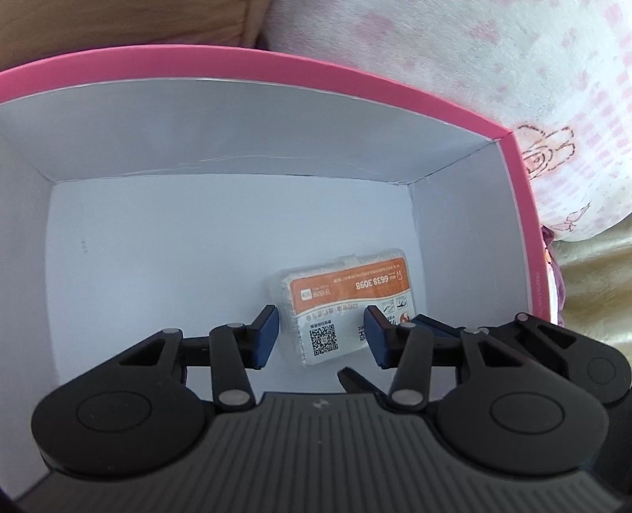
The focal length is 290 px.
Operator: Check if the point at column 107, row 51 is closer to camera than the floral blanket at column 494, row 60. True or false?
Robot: true
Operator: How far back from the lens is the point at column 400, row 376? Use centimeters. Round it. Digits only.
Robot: 7
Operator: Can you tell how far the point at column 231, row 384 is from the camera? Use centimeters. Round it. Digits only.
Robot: 7
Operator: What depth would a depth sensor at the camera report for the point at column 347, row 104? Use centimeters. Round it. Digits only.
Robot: 12
